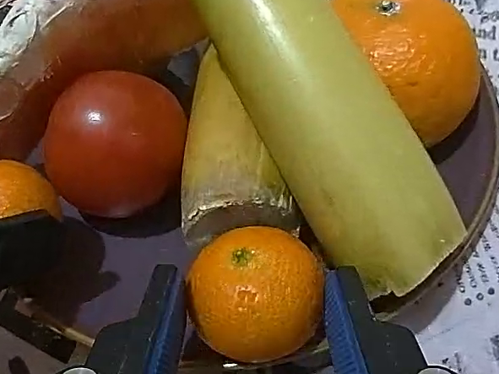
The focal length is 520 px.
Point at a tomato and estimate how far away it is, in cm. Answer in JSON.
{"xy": [116, 143], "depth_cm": 14.8}
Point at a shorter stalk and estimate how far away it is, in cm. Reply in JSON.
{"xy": [232, 147], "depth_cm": 14.5}
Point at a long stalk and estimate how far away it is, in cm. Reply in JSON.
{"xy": [317, 105], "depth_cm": 12.6}
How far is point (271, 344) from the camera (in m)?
0.11
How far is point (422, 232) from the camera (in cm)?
11.6
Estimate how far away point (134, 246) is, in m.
0.17
